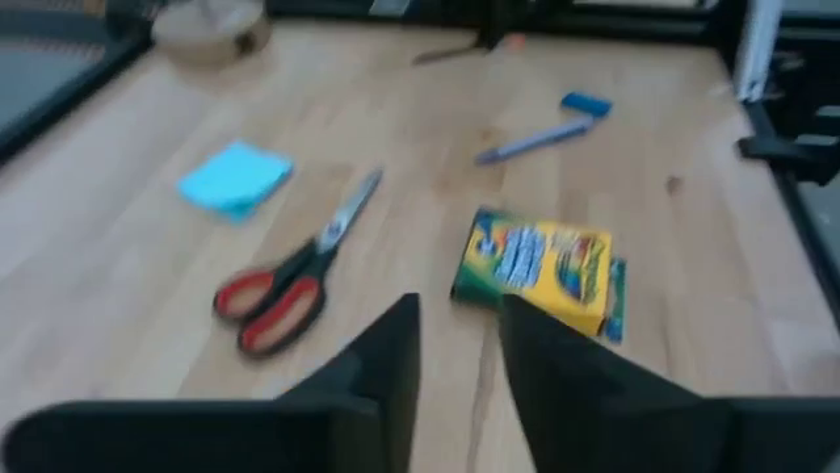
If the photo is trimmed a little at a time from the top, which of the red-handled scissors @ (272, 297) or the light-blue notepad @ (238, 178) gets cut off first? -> the light-blue notepad
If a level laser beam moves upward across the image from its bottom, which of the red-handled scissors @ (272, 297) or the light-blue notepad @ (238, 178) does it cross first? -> the red-handled scissors
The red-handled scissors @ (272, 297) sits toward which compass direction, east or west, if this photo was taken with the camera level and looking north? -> west
